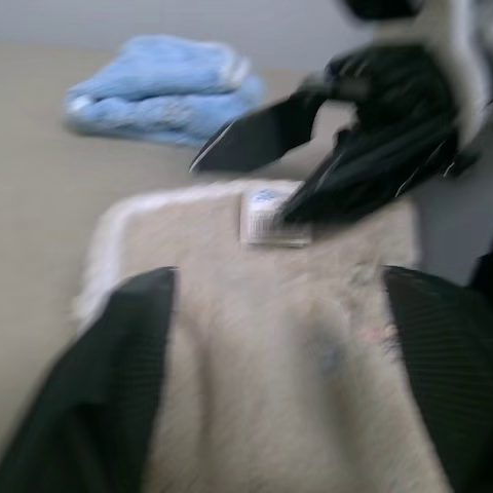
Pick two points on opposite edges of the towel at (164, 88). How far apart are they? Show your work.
Actual size ~ 15.0 cm
Edges: (88, 79), (260, 100)
Size in the image = sqrt((260 - 88)**2 + (100 - 79)**2) = 173 px
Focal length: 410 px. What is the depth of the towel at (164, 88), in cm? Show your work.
Distance = focal length * actual size / size in the image = 410 * 15.0 / 173 = 35.5 cm
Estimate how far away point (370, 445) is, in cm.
10.0
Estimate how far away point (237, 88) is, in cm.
33.9
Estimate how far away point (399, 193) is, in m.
0.15
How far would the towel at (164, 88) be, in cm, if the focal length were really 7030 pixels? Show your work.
Distance = focal length * actual size / size in the image = 7030 * 15.0 / 173 = 609.5 cm
